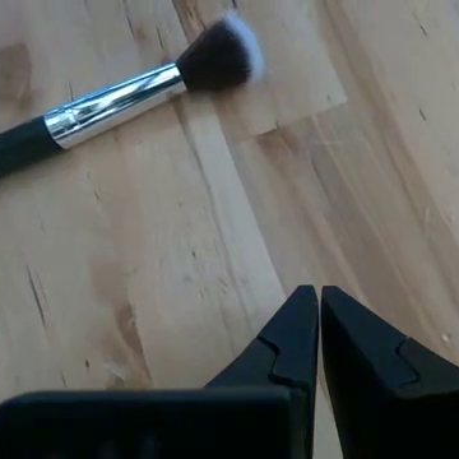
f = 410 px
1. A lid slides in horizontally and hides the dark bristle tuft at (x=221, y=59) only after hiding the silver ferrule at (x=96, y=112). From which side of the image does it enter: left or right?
Left
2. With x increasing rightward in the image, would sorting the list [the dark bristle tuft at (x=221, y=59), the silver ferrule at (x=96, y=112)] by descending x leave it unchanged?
Yes
